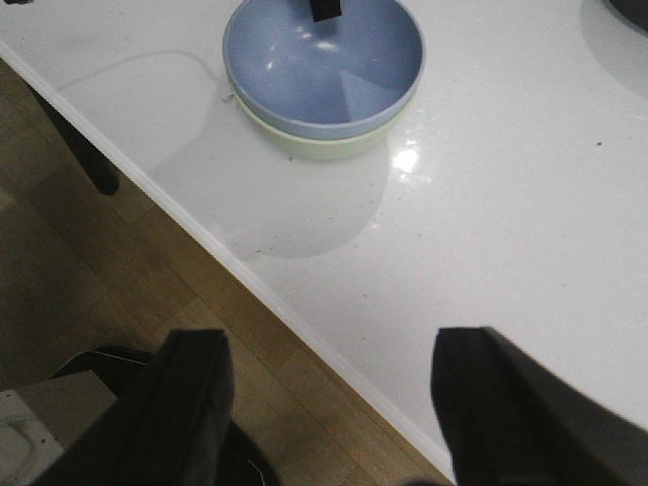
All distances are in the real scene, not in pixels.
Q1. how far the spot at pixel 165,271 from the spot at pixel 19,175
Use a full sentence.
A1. The actual distance between the spot at pixel 165,271 and the spot at pixel 19,175 is close to 45.1 cm.

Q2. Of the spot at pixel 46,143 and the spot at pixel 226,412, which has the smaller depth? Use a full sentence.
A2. Of the spot at pixel 226,412 and the spot at pixel 46,143, the one nearer the lens is the spot at pixel 226,412.

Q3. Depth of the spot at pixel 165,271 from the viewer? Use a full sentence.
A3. In this image, the depth of the spot at pixel 165,271 is roughly 114.1 cm.

